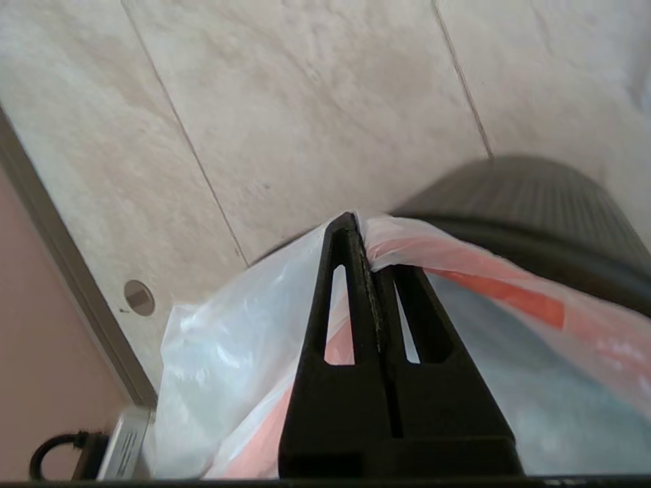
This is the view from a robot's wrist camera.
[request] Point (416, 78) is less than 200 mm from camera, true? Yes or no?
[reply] No
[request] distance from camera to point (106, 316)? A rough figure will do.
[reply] Approximately 709 mm
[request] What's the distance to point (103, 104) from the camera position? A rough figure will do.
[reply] Approximately 571 mm
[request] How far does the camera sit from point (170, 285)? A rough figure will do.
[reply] Approximately 625 mm
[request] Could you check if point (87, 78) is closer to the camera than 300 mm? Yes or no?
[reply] No
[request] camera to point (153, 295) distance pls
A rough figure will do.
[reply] Approximately 648 mm
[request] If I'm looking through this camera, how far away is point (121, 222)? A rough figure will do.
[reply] Approximately 628 mm
